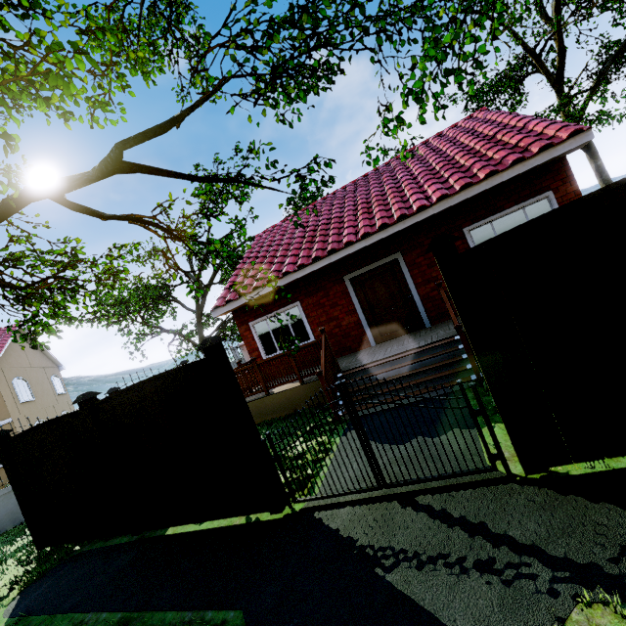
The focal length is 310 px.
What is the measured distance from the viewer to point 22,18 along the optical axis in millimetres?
2551

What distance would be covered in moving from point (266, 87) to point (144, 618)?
5509 millimetres

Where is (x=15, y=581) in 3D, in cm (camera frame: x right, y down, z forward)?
(-543, 490, 571)

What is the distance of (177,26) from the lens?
31.0 ft

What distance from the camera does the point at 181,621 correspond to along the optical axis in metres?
3.28

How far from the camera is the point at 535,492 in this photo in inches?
120

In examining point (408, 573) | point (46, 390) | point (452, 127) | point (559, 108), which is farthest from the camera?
point (46, 390)

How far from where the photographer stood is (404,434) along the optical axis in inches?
199

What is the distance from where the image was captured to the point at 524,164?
274 inches

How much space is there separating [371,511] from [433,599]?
51.3 inches

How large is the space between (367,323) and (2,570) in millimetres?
9905

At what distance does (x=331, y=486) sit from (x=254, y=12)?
17.2ft

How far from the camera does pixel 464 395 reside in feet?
11.3

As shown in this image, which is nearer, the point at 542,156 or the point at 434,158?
the point at 542,156

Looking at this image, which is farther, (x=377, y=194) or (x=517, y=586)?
(x=377, y=194)

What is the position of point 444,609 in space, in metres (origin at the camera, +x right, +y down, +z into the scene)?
(0.99, 2.23, 2.36)

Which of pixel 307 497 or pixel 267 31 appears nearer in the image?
pixel 267 31

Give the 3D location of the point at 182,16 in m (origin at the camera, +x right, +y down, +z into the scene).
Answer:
(-3.80, -8.63, 9.10)

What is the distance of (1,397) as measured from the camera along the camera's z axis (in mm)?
17391

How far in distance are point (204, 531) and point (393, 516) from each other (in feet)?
9.98

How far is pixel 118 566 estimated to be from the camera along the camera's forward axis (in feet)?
15.7

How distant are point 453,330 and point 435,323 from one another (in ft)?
4.95

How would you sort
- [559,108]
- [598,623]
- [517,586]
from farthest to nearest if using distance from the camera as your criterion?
[559,108] > [517,586] > [598,623]
